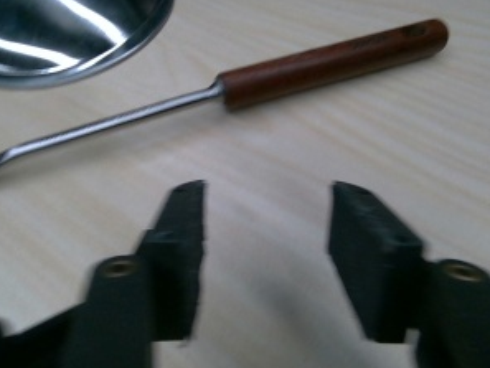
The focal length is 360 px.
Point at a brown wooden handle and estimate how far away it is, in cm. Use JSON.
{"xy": [273, 78], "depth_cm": 16.9}
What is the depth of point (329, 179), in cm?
15.8
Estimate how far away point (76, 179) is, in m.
0.16
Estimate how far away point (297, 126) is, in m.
0.17
